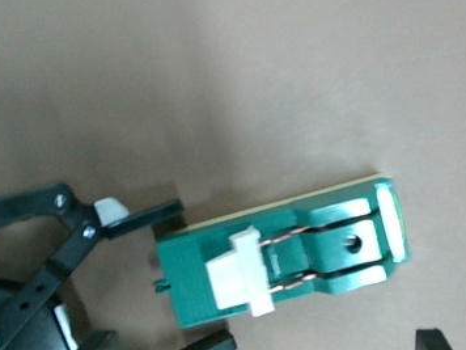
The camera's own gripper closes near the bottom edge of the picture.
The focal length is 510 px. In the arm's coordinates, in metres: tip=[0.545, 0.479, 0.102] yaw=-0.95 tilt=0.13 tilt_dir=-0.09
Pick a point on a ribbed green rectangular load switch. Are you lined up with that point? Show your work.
Ribbed green rectangular load switch: pixel (337, 240)
Spot straight below the gripper: (263, 292)
Error right in the image ~ 0.033 m
Error up in the image ~ 0.024 m
Image right, in the arm's axes = (cos(yaw), sin(yaw)) = (cos(-0.95), sin(-0.95)) = (0.582, -0.813)
Image up, in the arm's axes = (-sin(yaw), cos(yaw)) = (0.813, 0.582)
Move = error right * image right + error up * image up = 0.033 * (0.582, -0.813) + 0.024 * (0.813, 0.582) = (0.039, -0.013) m
New position = tip + move = (0.545, 0.479) + (0.039, -0.013) = (0.584, 0.466) m
Length of the move = sqrt(0.039**2 + (-0.013)**2) = 0.041 m
Lined up (within 0.02 m)? 0.041 >= 0.02, so no
